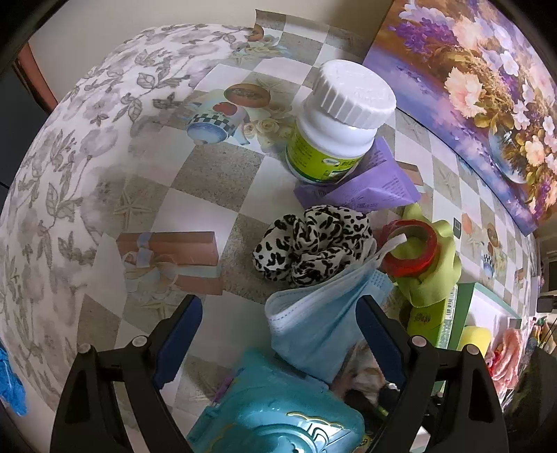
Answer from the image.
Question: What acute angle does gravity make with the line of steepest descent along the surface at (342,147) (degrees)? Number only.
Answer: 14

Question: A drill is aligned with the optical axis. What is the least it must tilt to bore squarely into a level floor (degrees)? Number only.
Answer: 17

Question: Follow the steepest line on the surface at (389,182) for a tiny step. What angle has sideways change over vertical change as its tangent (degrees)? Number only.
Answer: 78

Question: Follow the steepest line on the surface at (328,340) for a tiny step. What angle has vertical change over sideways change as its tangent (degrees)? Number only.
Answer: 2

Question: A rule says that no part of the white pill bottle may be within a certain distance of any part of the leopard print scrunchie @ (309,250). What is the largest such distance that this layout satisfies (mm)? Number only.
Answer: 25

